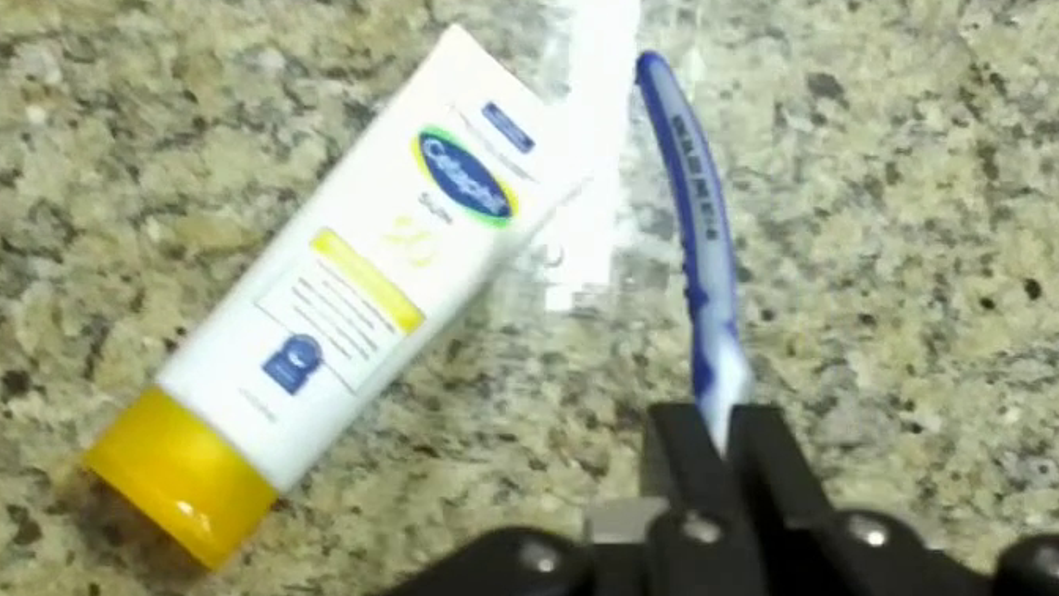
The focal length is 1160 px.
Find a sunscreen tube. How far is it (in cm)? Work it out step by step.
Pixel: (451, 177)
Edges: (156, 523), (526, 88)
Span in the image = √((526 - 156)² + (523 - 88)²) = 571 px
Real span ≈ 16.0 cm
Depth = focal length × real span / span in the image = 1160 × 16.0 / 571 = 32.5 cm
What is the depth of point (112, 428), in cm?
28.7
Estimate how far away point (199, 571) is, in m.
0.312
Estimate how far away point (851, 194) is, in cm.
36.8
